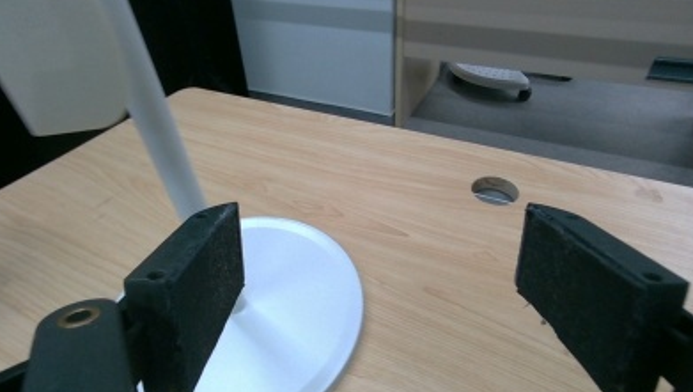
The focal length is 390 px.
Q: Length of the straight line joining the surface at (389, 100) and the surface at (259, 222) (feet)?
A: 4.2
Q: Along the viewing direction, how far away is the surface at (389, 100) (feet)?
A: 5.2
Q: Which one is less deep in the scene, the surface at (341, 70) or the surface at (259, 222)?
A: surface at (259, 222)
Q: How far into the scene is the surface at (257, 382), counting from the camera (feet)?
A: 0.9
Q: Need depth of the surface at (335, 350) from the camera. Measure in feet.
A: 0.9
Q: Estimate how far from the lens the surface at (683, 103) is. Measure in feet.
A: 5.6
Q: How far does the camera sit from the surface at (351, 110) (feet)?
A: 5.5
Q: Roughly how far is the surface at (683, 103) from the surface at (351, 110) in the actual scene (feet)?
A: 4.9
